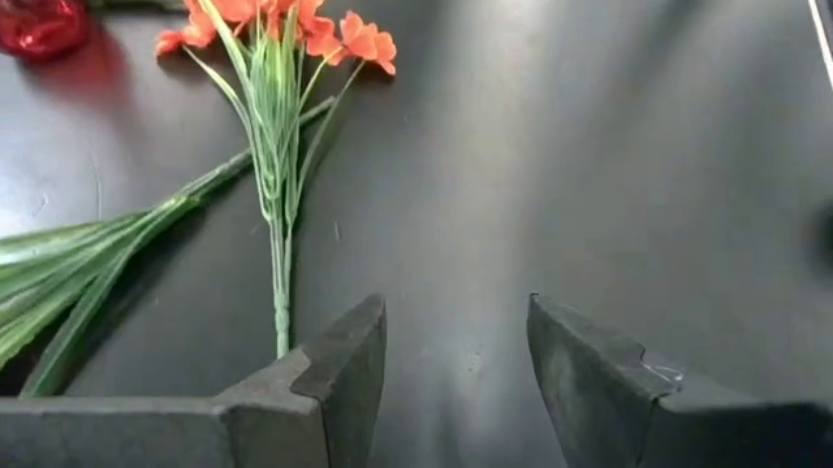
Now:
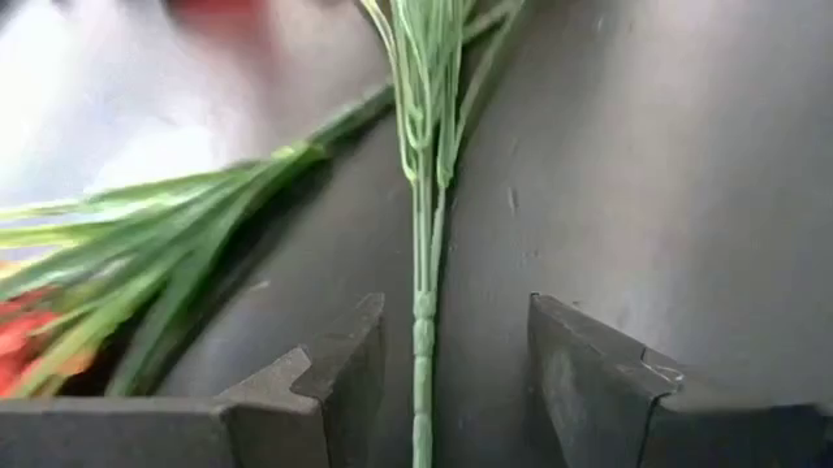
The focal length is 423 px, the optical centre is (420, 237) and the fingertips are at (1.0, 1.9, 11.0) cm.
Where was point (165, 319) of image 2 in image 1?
[69, 337]
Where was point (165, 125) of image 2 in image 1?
[39, 186]
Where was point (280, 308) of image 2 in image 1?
[172, 318]
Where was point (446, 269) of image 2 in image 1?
[295, 276]
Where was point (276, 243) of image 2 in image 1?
[163, 271]
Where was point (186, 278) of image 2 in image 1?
[88, 303]
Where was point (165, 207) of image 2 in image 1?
[67, 247]
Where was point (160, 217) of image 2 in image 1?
[62, 256]
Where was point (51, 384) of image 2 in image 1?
out of view
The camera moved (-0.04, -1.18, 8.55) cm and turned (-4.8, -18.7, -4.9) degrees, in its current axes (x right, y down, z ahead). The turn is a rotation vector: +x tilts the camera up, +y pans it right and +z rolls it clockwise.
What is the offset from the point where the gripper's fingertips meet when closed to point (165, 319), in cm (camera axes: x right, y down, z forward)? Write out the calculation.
Match in image 1: (69, 337)
Lens distortion: small
Corrected for the turn = (69, 337) rotated by (4.8, 18.7, 4.9) degrees = (256, 266)
Disparity in x = 256 − 165 = 91 px
Pixels from centre = 256 − 420 = -164 px
Depth = (focal length × move right − pixels from centre × move ahead) ÷ disparity = (423 × (-0.04) − (-164) × 8.55) ÷ 91 = (-16.92 − (-1402.2)) ÷ 91 = 1385.28 ÷ 91 = 15.2 cm
Right of the camera = (x − centre x) × depth ÷ focal length = (165 − 420) × 15.2 ÷ 423 = -9.2 cm
Down from the camera = (y − centre y) × depth ÷ focal length = (319 − 237) × 15.2 ÷ 423 = 2.9 cm
Offset = (right, down, depth) − fingertips = (-9.2, 2.9, 15.2) − (1.0, 1.9, 11.0) = (-10.2, 1.0, 4.2) cm
Would closing now pinch that exact spot? no
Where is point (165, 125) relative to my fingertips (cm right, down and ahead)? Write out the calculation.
Match in image 1: (39, 186)
Lens distortion: small
Corrected for the turn = (39, 186) rotated by (4.8, 18.7, 4.9) degrees = (240, 141)
Disparity in x = 240 − 165 = 75 px
Pixels from centre = 240 − 420 = -180 px
Depth = (focal length × move right − pixels from centre × move ahead) ÷ disparity = (423 × (-0.04) − (-180) × 8.55) ÷ 75 = (-16.92 − (-1539)) ÷ 75 = 1522.08 ÷ 75 = 20.3 cm
Right of the camera = (x − centre x) × depth ÷ focal length = (165 − 420) × 20.3 ÷ 423 = -12.2 cm
Down from the camera = (y − centre y) × depth ÷ focal length = (125 − 237) × 20.3 ÷ 423 = -5.4 cm
Offset = (right, down, depth) − fingertips = (-12.2, -5.4, 20.3) − (1.0, 1.9, 11.0) = (-13.2, -7.3, 9.3) cm
Would closing now pinch that exact spot? no
